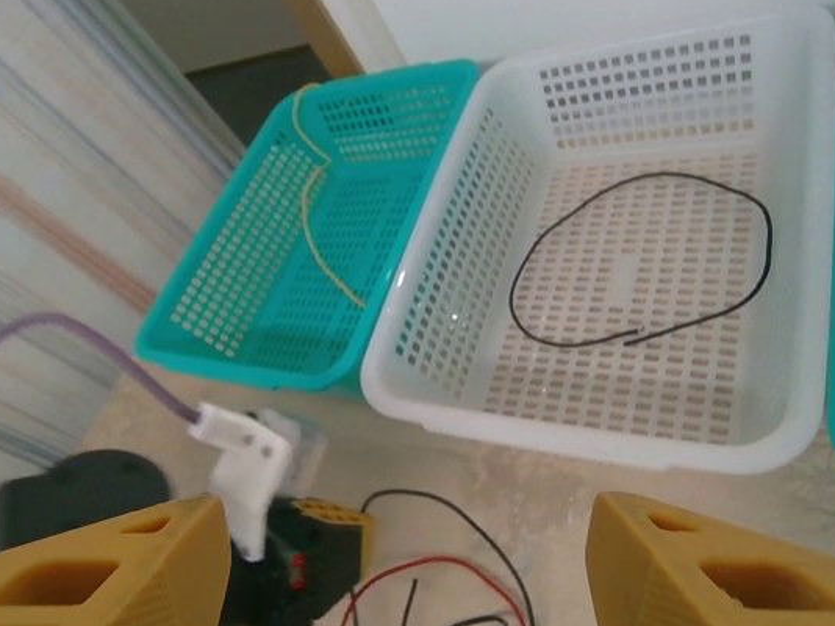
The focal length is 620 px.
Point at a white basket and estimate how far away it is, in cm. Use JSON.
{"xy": [727, 104], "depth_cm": 48.8}
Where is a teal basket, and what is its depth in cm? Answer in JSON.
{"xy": [247, 312], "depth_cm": 65.5}
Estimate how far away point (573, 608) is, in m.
0.378
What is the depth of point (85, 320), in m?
0.770
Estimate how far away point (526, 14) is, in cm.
63.6
